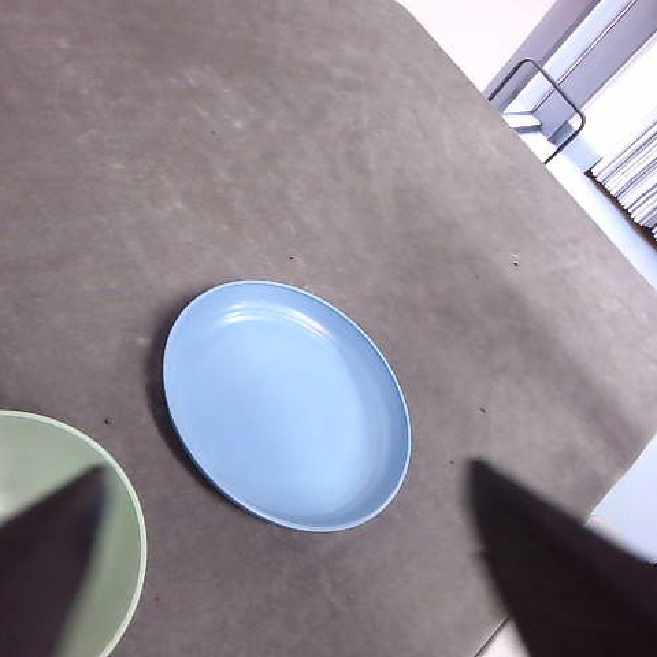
Along the tool's pointing axis, how far past the tip is the blue plate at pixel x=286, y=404, in centimetres? Roughly is fine. Don't use digits.
thirty-one centimetres
